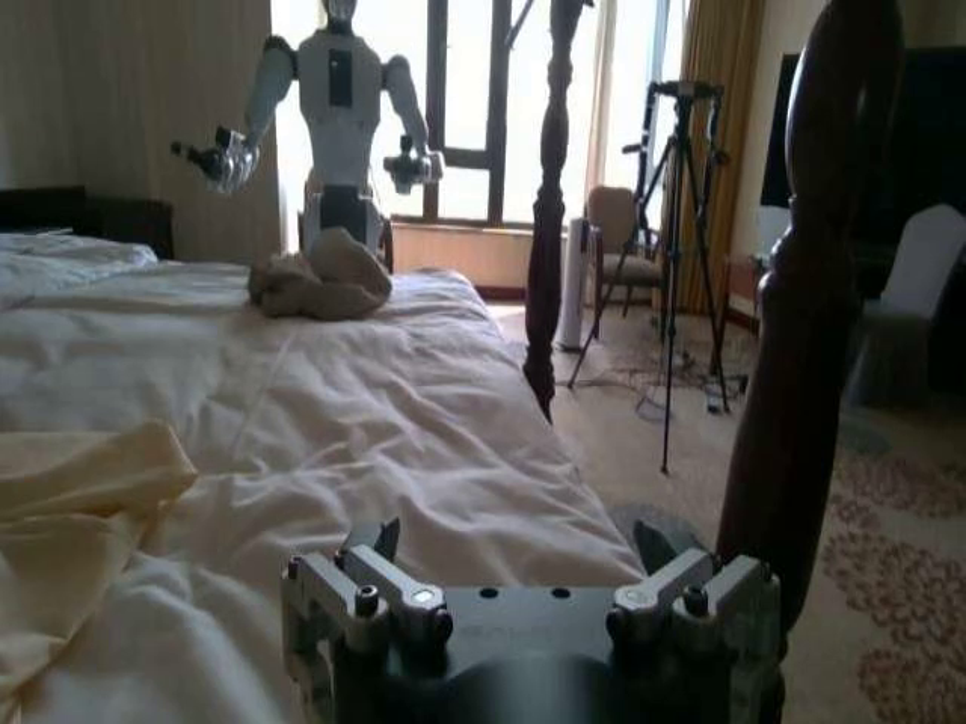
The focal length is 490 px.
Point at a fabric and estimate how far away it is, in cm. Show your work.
Location: (334, 285)
Edges: (264, 312), (375, 257)
Span in pixels = √((375 − 264)² + (312 − 257)²) = 124 px
Actual span ≈ 29.0 cm
Depth = focal length × actual span ÷ span in pixels = 490 × 29.0 ÷ 124 = 114.6 cm
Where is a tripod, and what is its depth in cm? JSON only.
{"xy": [686, 94], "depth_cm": 226.9}
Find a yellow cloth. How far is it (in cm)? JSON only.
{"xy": [82, 493], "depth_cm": 43.9}
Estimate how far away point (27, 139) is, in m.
2.591
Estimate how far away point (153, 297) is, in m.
1.140
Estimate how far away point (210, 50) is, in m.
3.025
